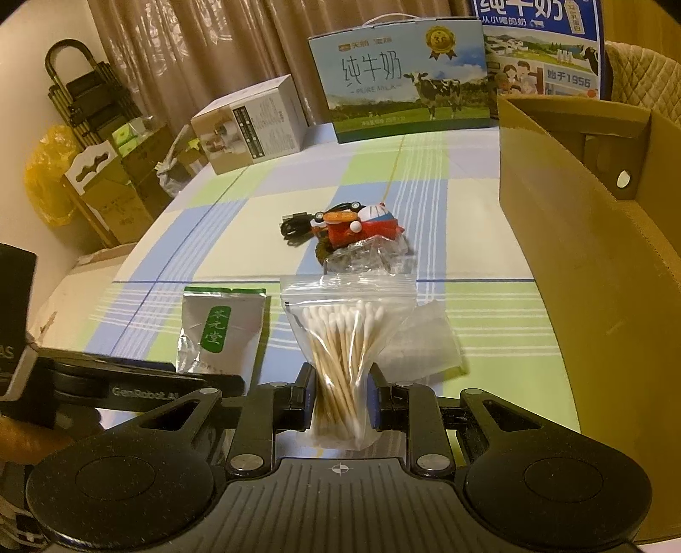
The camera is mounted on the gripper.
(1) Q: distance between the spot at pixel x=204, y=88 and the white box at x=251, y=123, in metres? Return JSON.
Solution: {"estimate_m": 1.207}
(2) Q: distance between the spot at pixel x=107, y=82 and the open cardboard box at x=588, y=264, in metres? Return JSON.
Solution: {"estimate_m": 2.189}
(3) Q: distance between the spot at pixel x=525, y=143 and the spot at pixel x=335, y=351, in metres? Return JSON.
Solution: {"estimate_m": 0.207}
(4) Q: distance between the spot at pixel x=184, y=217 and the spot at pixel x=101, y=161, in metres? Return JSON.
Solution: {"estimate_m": 1.165}
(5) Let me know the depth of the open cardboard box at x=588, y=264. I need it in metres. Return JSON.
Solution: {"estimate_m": 0.136}
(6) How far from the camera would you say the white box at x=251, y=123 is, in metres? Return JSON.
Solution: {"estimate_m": 0.485}
